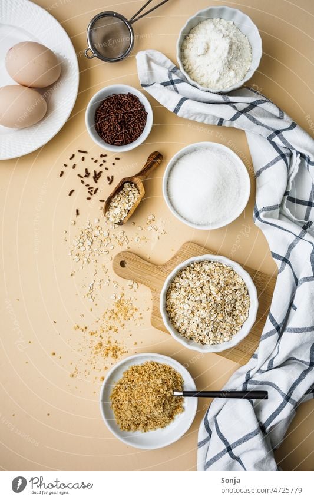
Input: For this image, determine the depth of the wooden scoop.
Output: about 60.3 centimeters
Input: how wide the white plate @ <159, 433> is?
Output: about 10.3 centimeters
Input: How far should the jaws open to grab the white bowl of sugar @ <206, 185>?
Output: about 9.2 centimeters
Input: Need depth of the white plate @ <159, 433> from the camera.
Output: about 59.9 centimeters
Input: Longest visible extent of the wooden scoop?
Output: about 9.0 centimeters
Input: What distance separates the wooden scoop @ <138, 182> from the white bowl of chocolate sprinkle @ <119, 118>?
Output: about 7.1 centimeters
